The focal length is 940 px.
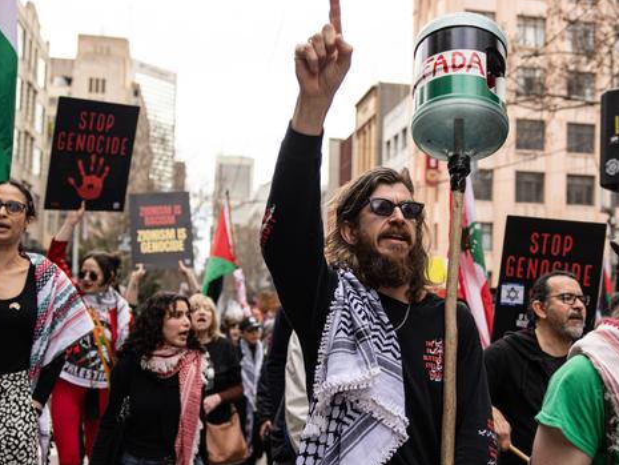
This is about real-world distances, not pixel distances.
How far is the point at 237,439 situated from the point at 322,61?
5.45 m

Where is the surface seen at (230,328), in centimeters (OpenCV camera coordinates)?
(-108, 132, 1309)

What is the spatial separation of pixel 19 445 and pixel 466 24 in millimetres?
2866

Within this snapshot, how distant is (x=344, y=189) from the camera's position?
3.34 m

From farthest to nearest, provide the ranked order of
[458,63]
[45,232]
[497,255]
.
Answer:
[45,232] → [497,255] → [458,63]

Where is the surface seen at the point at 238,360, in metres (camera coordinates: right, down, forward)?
(-0.62, 1.13, 8.42)

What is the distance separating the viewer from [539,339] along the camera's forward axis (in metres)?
5.62

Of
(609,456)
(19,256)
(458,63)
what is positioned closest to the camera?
(609,456)

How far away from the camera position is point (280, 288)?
2808 mm

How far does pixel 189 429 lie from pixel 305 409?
1658 mm

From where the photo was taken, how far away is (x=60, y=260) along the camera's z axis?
21.6 ft

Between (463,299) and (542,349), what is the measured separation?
6.57 ft

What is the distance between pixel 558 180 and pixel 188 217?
39.0 m

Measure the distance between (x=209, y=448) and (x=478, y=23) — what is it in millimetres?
5127

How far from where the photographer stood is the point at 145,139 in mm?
43632

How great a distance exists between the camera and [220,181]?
41.1 meters

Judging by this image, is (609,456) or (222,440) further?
(222,440)

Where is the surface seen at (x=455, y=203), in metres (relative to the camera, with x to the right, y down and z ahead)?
(0.50, -0.10, 3.19)

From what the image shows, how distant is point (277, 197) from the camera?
2.66 meters

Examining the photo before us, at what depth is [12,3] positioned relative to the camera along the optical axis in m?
5.92

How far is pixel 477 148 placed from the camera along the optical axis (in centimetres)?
330

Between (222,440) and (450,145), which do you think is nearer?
(450,145)

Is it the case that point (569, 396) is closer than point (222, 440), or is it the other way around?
point (569, 396)
